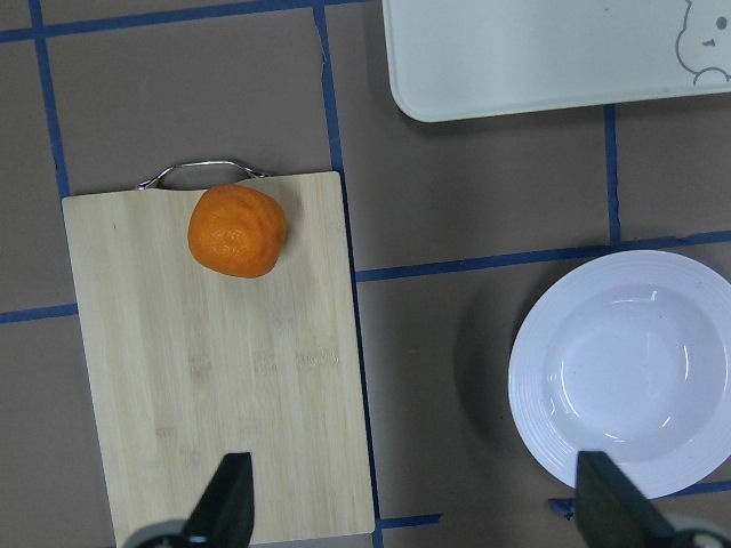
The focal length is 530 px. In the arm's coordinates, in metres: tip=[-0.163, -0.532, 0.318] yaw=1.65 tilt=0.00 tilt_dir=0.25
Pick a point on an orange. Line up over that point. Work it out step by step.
Orange: at (237, 228)
Where the gripper would land: (382, 300)
Offset right in the picture ≈ -0.110 m
Offset up in the picture ≈ 0.068 m
Picture right, in the arm's axes = (cos(yaw), sin(yaw)) = (cos(1.65), sin(1.65)) = (-0.079, 0.997)
Picture up, in the arm's axes = (-sin(yaw), cos(yaw)) = (-0.997, -0.079)
Move = offset right × picture right + offset up × picture up = -0.110 × (-0.079, 0.997) + 0.068 × (-0.997, -0.079) = (-0.059, -0.115) m
New position = tip + move = (-0.163, -0.532) + (-0.059, -0.115) = (-0.222, -0.647) m
Length of the move = √((-0.059)² + (-0.115)²) = 0.129 m
Lined up already (within 0.02 m)? 0.129 ≥ 0.02, so no
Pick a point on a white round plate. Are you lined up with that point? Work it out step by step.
White round plate: at (620, 354)
Where the gripper would land: (382, 300)
Offset right in the picture ≈ 0.216 m
Offset up in the picture ≈ -0.050 m
Picture right, in the arm's axes = (cos(yaw), sin(yaw)) = (cos(1.65), sin(1.65)) = (-0.079, 0.997)
Picture up, in the arm's axes = (-sin(yaw), cos(yaw)) = (-0.997, -0.079)
Move = offset right × picture right + offset up × picture up = 0.216 × (-0.079, 0.997) + (-0.050) × (-0.997, -0.079) = (0.033, 0.219) m
New position = tip + move = (-0.163, -0.532) + (0.033, 0.219) = (-0.130, -0.313) m
Length of the move = √(0.033² + 0.219²) = 0.221 m
Lined up (within 0.02 m)? 0.221 ≥ 0.02, so no
